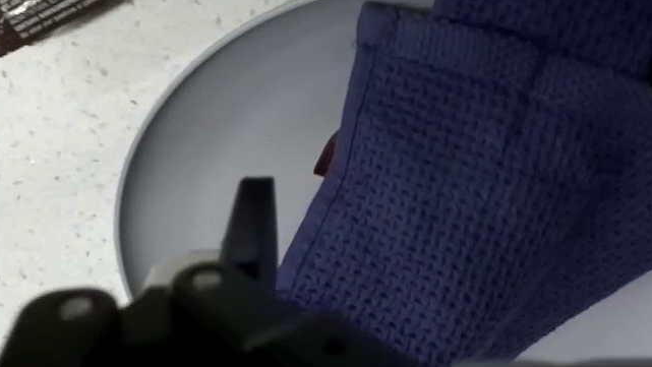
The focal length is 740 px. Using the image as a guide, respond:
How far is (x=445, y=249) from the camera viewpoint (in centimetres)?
25.6

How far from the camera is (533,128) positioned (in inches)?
9.67

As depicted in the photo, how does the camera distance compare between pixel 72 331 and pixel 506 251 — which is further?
pixel 506 251

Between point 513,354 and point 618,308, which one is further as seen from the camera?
point 618,308

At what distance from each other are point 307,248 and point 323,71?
0.218 feet

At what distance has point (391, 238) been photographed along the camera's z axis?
26.2 cm

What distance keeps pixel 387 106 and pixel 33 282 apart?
0.205 meters

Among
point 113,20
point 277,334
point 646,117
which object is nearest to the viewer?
point 277,334

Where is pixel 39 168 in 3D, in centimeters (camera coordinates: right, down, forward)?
(-12.4, -0.7, 32.4)

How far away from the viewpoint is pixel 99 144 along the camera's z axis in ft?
1.032

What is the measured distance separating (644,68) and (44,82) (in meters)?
0.226

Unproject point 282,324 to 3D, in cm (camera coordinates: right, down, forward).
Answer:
(-0.6, 1.9, 10.1)

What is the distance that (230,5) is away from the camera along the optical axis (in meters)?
0.273

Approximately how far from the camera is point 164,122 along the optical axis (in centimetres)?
28.8

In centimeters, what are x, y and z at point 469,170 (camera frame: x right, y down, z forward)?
(4.9, -0.5, 25.1)

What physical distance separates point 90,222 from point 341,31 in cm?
15.1

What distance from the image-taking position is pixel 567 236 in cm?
26.4

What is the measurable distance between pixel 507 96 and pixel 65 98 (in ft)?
0.578

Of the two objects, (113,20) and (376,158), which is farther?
(113,20)

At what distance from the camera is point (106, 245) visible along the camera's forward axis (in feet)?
1.138

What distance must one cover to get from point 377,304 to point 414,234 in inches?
1.16

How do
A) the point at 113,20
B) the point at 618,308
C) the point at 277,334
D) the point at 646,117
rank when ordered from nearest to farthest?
the point at 277,334, the point at 646,117, the point at 113,20, the point at 618,308

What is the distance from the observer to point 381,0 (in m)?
0.261
